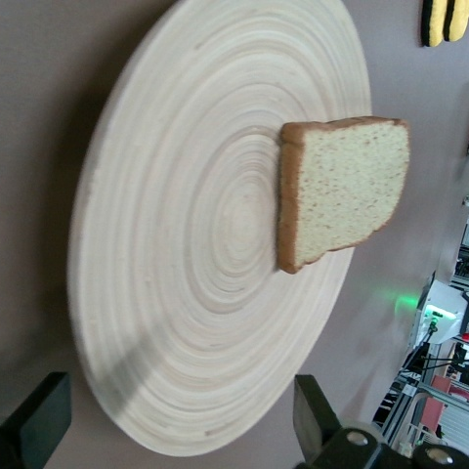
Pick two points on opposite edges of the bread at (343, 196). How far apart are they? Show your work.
Physical size ~ 10.7 cm
Endpoints: (341, 248), (346, 119)
Size in pixels = sqrt((346 - 341)**2 + (248 - 119)**2) = 129 px
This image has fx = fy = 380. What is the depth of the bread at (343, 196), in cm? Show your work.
Depth = focal length * physical size / size in pixels = 380 * 10.7 / 129 = 31.5 cm
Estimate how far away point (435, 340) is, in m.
1.173
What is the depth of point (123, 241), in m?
0.165
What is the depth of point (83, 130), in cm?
16.7
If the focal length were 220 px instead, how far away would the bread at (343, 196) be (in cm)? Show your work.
Depth = focal length * physical size / size in pixels = 220 * 10.7 / 129 = 18.2 cm
